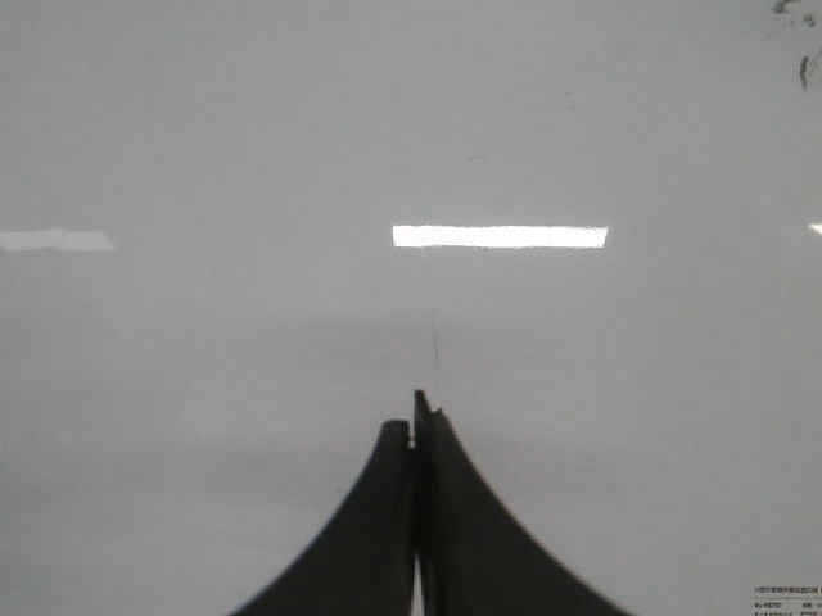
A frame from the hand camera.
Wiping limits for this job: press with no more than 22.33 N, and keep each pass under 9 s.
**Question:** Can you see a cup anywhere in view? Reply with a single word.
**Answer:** No

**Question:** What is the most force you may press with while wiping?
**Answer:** I may press with no more than 22.33 N.

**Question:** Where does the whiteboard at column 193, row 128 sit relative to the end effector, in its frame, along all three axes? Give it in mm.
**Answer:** left 113, up 36 and forward 232

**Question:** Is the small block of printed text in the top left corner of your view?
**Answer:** No, it's in the bottom right corner.

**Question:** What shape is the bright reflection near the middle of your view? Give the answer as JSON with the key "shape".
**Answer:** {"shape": "long thin rectangle"}

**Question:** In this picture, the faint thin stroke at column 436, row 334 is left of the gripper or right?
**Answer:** right

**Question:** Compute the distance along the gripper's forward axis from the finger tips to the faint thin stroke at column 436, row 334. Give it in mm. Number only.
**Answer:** 191

